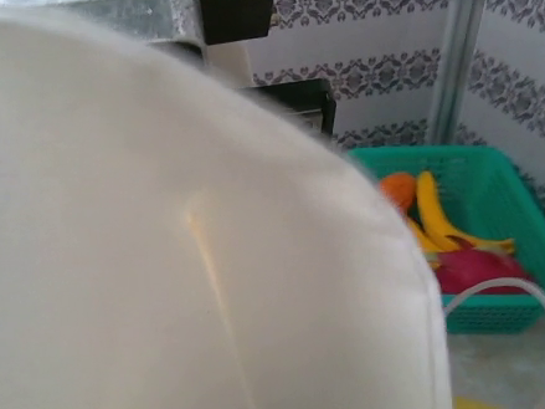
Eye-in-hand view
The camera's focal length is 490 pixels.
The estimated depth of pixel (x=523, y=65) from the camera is 74.6 cm.
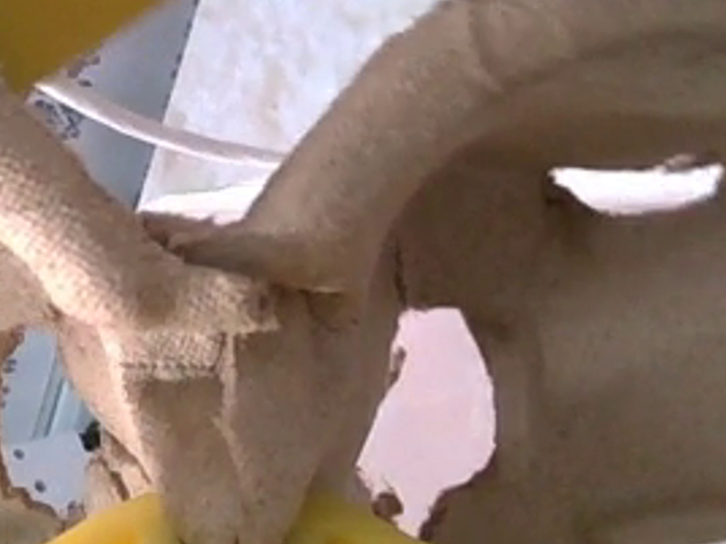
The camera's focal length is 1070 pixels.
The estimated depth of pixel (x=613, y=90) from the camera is 8.3 cm.
